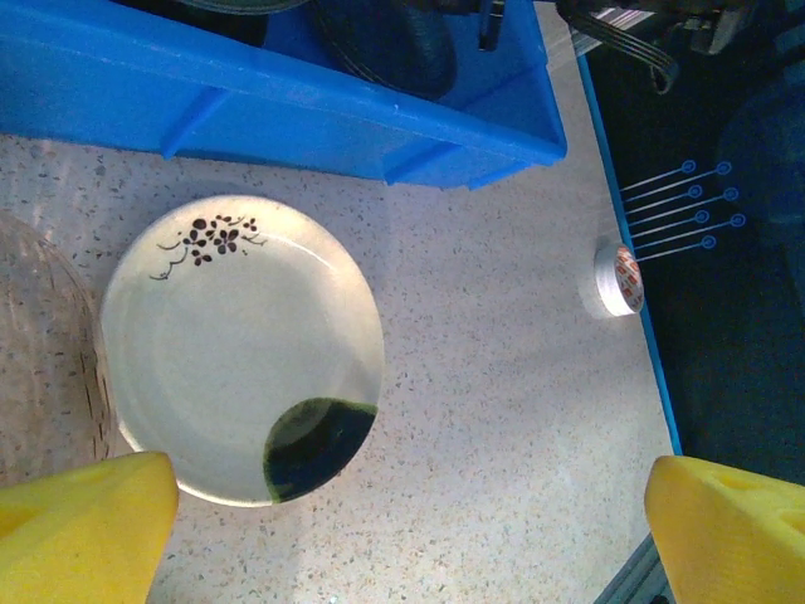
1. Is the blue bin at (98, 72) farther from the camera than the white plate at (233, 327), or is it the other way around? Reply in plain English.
The white plate is farther.
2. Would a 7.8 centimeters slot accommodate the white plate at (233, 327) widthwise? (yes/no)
no
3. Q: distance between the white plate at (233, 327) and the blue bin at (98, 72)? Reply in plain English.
Roughly 12 centimeters.
